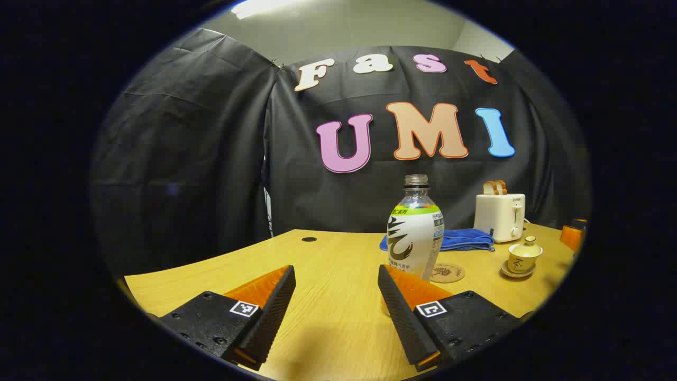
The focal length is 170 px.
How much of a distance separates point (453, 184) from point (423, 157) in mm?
170

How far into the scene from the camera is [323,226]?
714 mm

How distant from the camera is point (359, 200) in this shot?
2.224ft

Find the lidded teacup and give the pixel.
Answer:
(524,256)

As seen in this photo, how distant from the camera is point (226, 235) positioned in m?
0.616

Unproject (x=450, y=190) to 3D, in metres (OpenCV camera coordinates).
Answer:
(0.432, -0.009, 0.571)

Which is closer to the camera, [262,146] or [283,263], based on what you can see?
[283,263]

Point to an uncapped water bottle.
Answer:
(415,233)

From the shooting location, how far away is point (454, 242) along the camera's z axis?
38.6 cm

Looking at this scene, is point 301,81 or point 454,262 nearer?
point 454,262

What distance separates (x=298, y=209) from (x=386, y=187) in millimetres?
396

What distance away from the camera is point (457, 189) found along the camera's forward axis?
0.561 m

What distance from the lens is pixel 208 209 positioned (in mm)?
555

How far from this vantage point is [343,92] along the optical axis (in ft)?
2.228

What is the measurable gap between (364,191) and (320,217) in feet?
0.747

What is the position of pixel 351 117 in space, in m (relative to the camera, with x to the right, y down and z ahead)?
(0.047, -0.368, 0.672)

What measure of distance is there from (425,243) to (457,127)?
0.660m

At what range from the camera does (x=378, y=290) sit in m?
0.254

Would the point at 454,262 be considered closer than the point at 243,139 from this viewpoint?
Yes

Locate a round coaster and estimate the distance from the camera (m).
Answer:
[447, 273], 0.255 m
